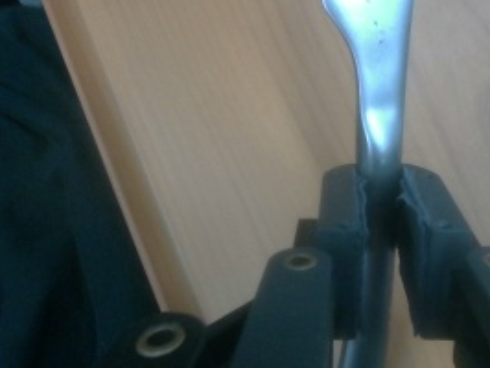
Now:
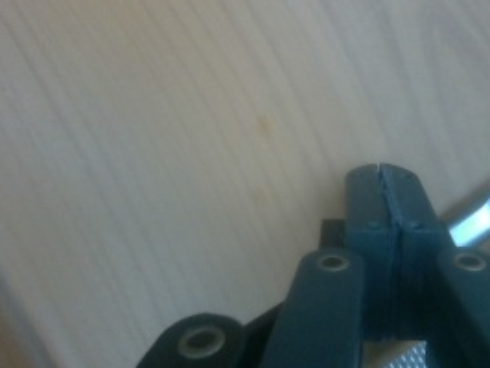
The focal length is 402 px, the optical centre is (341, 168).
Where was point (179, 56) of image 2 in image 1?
hidden
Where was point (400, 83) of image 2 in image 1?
out of view
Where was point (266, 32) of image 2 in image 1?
hidden
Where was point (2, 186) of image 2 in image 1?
[226, 295]
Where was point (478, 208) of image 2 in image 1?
out of view
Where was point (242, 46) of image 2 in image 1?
hidden
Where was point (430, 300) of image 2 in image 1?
on the gripper
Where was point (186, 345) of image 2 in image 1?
on the gripper
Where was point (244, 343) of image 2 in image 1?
on the gripper
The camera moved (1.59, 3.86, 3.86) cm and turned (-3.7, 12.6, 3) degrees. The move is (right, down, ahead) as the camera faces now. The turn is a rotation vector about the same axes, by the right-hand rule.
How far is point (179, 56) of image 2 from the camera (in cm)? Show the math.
Same point in image 1: hidden, so can't triangulate
Estimated depth: about 11.5 cm
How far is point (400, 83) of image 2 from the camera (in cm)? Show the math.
Same point in image 1: out of view, so can't triangulate
Estimated depth: about 11.9 cm
